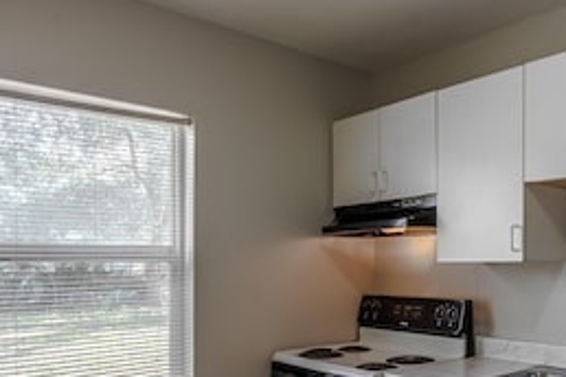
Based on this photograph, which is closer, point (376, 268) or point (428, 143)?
point (428, 143)

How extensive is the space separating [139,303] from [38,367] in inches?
18.5

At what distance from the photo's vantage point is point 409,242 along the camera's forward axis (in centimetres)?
321

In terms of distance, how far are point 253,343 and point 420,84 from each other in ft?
5.54

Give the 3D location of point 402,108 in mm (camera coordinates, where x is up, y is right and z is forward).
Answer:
(386, 602, 2879)

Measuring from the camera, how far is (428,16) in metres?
2.80

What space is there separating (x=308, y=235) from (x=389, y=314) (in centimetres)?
63

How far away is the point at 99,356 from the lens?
265 centimetres

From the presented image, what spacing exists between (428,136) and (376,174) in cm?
40

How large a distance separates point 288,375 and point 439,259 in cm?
96

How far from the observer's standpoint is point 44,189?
2.62m

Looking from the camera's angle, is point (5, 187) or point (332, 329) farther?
point (332, 329)

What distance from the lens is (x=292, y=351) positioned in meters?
3.04

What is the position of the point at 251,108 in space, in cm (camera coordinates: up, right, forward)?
(39, -13, 312)

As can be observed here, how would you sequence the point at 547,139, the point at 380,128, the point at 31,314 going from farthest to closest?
the point at 380,128 → the point at 31,314 → the point at 547,139

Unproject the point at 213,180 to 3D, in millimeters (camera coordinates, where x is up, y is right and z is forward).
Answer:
(20, -303, 2954)

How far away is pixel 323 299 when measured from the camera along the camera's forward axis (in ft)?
10.6

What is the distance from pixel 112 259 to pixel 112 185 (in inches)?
12.9

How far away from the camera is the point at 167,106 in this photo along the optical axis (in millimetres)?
2891

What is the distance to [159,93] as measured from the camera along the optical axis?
2.88 metres

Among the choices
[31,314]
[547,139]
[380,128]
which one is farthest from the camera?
[380,128]

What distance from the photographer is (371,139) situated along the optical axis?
10.1 feet
